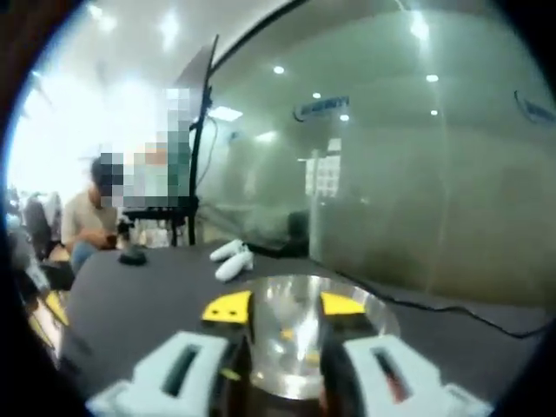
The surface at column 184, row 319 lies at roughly 9.2 in from the camera.
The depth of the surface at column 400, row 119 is 14.8 in.
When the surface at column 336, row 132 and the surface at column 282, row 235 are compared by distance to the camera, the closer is the surface at column 336, row 132.
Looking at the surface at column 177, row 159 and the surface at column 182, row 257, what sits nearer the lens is the surface at column 182, row 257.
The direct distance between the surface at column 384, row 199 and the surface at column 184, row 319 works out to 20.8 in.
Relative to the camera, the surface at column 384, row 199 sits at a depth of 17.3 in.
